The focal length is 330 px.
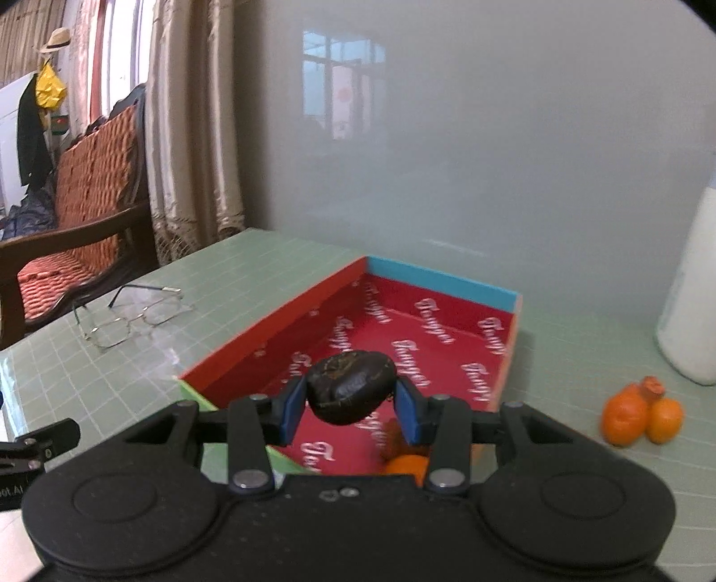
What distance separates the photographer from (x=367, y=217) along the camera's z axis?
0.54 meters

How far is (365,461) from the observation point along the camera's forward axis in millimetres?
197

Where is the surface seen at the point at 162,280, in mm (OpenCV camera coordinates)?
(-271, -35, 429)

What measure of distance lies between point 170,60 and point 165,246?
39.5cm

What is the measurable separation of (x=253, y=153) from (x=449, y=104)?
1.357ft

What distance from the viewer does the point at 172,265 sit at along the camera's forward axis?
0.48 meters

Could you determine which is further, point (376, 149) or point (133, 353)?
point (376, 149)

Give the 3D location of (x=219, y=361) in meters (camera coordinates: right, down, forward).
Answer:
(-0.085, 0.037, 0.206)

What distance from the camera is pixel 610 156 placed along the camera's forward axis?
29.5 centimetres

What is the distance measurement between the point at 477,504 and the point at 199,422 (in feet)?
0.24

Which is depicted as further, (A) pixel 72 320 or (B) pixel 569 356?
(A) pixel 72 320

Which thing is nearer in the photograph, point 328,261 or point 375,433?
point 375,433

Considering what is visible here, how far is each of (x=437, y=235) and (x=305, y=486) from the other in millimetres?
472

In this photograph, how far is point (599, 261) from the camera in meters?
0.36

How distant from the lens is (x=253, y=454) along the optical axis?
0.07m

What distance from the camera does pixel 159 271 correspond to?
46.0cm

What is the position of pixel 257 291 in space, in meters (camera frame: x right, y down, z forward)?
(-0.112, -0.017, 0.398)

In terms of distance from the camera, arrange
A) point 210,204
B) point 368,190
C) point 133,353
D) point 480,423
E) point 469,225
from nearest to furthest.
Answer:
1. point 480,423
2. point 133,353
3. point 469,225
4. point 368,190
5. point 210,204

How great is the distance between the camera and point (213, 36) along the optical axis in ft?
1.48

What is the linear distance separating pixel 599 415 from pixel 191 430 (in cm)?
29.4

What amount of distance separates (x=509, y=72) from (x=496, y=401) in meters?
0.41

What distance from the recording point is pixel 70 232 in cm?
49.2

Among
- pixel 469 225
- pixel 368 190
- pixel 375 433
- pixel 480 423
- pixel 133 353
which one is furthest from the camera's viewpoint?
pixel 368 190
